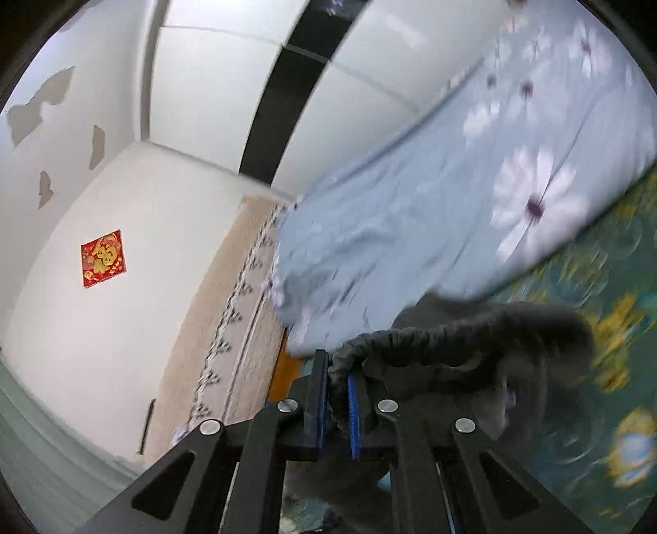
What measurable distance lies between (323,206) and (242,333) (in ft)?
1.811

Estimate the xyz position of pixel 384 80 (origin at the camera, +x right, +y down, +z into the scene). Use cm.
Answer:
(19.8, -77.6, 69.7)

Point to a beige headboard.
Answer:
(222, 312)

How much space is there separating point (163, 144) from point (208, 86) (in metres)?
0.789

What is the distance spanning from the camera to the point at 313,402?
0.080 meters

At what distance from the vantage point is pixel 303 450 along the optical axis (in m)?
0.064

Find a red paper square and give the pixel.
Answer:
(103,259)

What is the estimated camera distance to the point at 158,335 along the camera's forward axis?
1026mm

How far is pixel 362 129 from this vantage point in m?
0.933

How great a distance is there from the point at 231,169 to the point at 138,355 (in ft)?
4.216

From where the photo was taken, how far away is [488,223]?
323 millimetres

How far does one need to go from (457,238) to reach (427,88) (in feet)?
2.322

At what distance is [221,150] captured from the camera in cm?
131.1

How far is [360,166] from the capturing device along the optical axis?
76.7 centimetres

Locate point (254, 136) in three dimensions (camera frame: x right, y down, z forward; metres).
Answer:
(-0.422, -0.816, 1.154)

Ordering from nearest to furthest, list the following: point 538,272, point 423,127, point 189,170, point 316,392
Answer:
point 316,392, point 538,272, point 423,127, point 189,170

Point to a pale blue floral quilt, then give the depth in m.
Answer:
(431, 230), 0.451 m

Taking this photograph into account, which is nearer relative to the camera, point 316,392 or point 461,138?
point 316,392

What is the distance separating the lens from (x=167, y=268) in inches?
45.75

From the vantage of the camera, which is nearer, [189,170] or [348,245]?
[348,245]
